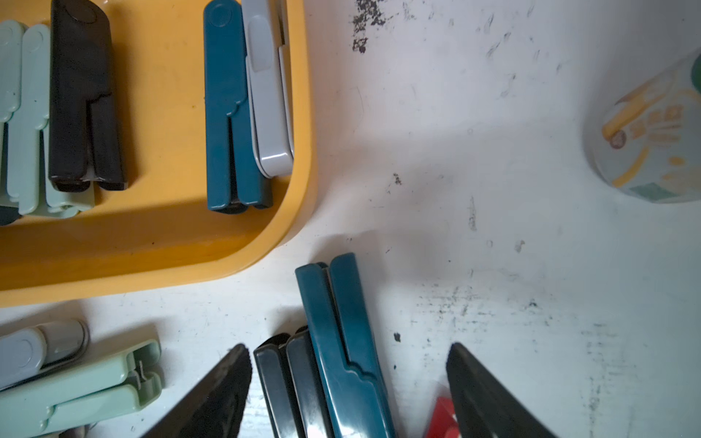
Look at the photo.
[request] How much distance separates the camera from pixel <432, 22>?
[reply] 182 millimetres
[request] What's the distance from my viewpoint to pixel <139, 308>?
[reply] 188 millimetres
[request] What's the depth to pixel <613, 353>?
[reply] 145 millimetres
